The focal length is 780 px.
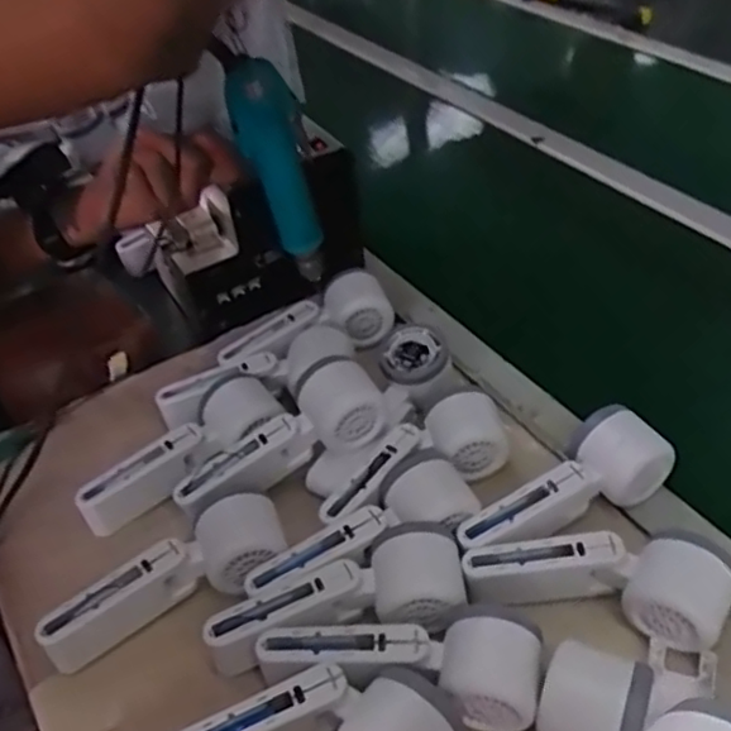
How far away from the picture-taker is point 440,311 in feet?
2.495

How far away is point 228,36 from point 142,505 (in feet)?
1.107

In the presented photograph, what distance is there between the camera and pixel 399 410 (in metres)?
0.627

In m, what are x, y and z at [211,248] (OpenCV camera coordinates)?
(-0.138, -0.105, 0.702)

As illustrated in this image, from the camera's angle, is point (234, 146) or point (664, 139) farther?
point (664, 139)

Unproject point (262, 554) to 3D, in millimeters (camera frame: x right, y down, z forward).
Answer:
(-67, 124, 511)

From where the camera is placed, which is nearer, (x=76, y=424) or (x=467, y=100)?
(x=76, y=424)

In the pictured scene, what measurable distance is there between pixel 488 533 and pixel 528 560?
32 millimetres

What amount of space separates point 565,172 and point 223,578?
671 mm

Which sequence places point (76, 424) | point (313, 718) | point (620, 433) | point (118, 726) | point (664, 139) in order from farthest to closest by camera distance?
point (664, 139)
point (76, 424)
point (620, 433)
point (118, 726)
point (313, 718)

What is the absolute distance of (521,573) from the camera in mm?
503

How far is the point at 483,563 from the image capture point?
1.669 ft

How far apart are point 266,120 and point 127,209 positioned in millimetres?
134

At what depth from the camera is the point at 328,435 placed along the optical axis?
567mm

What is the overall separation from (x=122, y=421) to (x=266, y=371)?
0.425 feet

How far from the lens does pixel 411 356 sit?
63.3 cm

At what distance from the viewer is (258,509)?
0.524 meters

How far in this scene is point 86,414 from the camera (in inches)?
25.97

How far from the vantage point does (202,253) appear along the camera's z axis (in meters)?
0.694

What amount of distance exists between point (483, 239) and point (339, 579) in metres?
0.553

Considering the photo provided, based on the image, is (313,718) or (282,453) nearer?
(313,718)

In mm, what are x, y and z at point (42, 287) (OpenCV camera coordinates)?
(-285, -69, 689)

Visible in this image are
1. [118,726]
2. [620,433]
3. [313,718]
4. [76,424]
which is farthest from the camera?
[76,424]
